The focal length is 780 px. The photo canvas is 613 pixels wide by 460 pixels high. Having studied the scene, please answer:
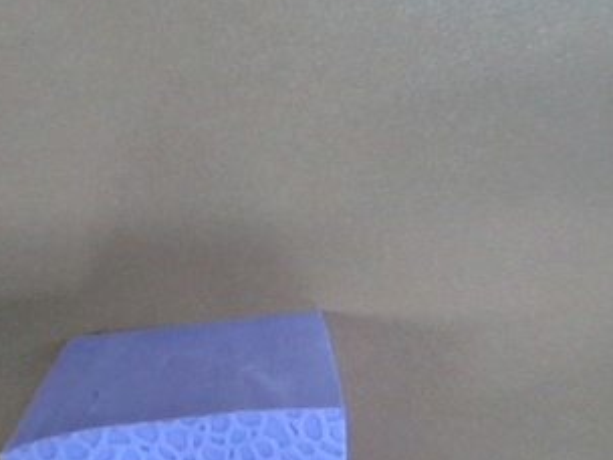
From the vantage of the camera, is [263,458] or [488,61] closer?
[263,458]

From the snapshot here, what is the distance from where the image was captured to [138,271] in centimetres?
18.3

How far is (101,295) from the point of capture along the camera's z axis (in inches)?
7.23

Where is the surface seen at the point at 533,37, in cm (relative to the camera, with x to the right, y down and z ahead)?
(5.0, -4.3, 17.8)

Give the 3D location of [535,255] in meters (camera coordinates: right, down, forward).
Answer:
(0.053, 0.006, 0.187)

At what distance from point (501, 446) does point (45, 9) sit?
0.150 meters

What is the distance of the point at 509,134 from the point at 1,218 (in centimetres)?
12.0

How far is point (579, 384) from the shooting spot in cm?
19.3

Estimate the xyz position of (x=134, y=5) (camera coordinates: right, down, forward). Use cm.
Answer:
(-3.9, -5.0, 17.2)

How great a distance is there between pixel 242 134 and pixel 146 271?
1.56 inches

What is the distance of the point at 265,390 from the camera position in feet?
0.455

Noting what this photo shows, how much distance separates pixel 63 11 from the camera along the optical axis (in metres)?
0.172

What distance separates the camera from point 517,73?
0.589ft

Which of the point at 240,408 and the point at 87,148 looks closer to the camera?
the point at 240,408

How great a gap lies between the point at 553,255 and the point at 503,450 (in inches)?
1.97

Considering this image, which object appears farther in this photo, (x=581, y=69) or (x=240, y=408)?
(x=581, y=69)

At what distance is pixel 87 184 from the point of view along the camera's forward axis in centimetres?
17.9

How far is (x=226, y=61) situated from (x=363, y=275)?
0.193 feet

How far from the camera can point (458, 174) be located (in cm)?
18.3

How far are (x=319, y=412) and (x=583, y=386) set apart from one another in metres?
0.090

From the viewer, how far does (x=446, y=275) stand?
18.7 centimetres
